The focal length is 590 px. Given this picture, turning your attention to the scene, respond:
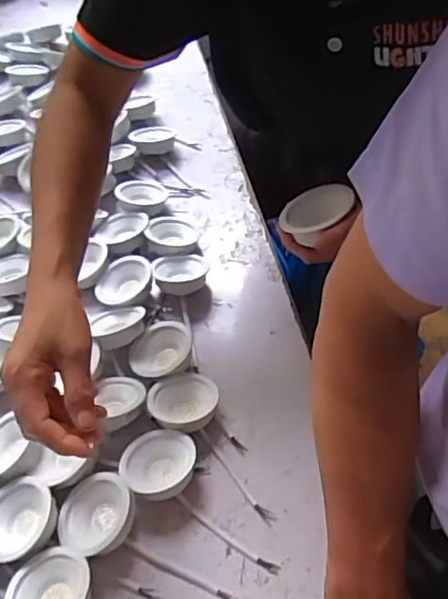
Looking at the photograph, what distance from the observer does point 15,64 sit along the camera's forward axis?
42.14 inches

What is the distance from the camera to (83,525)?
53.5 cm

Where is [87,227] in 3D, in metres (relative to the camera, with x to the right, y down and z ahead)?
(-0.115, -0.061, 0.498)

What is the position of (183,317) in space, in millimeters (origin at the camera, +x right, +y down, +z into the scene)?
(-49, 21, 709)

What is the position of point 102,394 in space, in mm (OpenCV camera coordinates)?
(-129, 100, 633)

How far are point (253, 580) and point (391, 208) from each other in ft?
1.20

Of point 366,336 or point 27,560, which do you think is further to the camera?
point 27,560

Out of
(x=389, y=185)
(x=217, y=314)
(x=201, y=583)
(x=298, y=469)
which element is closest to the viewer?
(x=389, y=185)

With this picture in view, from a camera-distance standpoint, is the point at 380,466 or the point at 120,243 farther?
the point at 120,243

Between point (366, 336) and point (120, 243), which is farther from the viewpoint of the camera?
point (120, 243)

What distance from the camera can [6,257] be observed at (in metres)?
0.77

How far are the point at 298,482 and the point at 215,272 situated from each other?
11.60 inches

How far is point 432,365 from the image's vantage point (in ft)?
1.72

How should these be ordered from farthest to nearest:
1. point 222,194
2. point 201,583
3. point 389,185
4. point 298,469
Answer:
point 222,194 > point 298,469 > point 201,583 > point 389,185

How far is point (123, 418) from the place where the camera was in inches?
23.30

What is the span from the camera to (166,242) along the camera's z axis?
2.548ft

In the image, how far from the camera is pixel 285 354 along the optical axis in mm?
673

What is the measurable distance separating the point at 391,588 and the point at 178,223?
0.53 metres

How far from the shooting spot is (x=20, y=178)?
87.7cm

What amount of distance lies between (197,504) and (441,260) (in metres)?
0.37

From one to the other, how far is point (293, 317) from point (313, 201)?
18.5cm

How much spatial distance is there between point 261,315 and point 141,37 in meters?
0.34

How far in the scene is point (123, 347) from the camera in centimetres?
66.7
